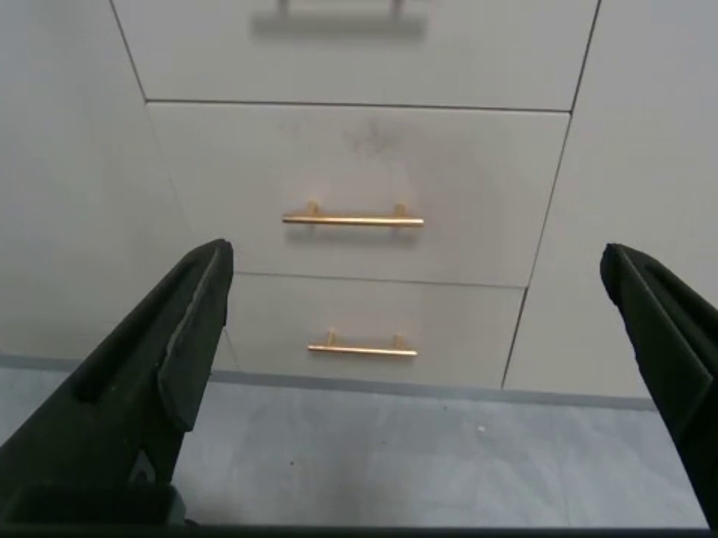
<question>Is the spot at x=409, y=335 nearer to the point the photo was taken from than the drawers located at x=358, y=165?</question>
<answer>No</answer>
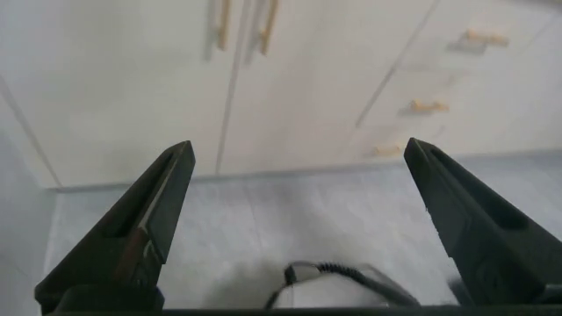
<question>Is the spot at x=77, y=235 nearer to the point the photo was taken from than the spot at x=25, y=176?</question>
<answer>No</answer>
